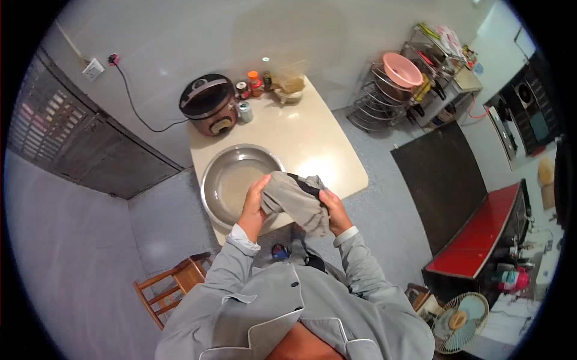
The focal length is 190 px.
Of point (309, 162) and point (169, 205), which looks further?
point (169, 205)

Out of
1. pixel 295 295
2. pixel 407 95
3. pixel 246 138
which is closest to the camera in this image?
pixel 295 295

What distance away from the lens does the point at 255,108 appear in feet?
3.136

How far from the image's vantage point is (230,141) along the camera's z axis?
2.962 feet

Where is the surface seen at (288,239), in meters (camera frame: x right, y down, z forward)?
(0.011, 0.450, 1.404)

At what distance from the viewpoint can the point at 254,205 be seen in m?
0.446

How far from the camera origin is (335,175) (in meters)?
0.948

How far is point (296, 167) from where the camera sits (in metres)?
0.989

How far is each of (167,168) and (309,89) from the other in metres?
1.327

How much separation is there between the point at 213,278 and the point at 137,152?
3.981 feet

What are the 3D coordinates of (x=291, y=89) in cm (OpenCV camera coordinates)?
(2.2, -48.2, 88.1)

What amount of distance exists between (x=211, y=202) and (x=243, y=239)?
16.61 inches

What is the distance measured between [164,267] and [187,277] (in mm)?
556

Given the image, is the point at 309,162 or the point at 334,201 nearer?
the point at 334,201

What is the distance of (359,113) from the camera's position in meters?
1.642

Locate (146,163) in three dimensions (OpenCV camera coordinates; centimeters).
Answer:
(-111.7, -14.8, 115.2)

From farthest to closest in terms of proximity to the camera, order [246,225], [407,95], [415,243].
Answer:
[415,243] > [407,95] > [246,225]

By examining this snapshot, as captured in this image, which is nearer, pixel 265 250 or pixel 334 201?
pixel 334 201

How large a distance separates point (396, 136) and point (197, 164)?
174.8cm

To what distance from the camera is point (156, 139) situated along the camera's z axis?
109.4cm

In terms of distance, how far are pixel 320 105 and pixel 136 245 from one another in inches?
77.43

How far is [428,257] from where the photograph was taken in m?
1.329

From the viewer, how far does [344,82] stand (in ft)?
4.327
